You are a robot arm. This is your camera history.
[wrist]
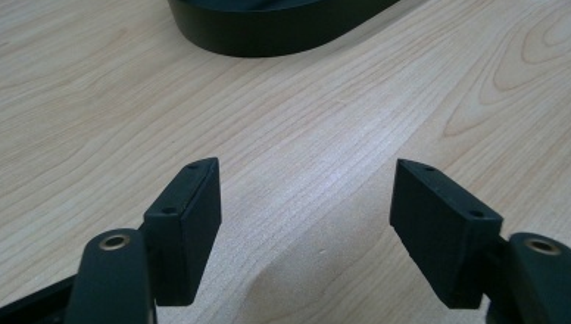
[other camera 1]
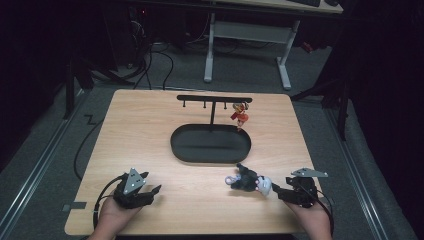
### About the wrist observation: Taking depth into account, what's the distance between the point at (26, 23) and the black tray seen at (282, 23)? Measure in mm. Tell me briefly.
Looks like 218 mm.

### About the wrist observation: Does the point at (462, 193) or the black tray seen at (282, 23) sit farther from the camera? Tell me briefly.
The black tray seen at (282, 23), I'd say.

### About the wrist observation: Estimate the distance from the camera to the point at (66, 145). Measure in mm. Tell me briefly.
The point at (66, 145) sits about 171 mm away.

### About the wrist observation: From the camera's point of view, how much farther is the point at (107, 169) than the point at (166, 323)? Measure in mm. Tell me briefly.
My estimate is 44 mm.

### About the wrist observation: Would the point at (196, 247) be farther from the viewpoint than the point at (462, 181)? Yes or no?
no

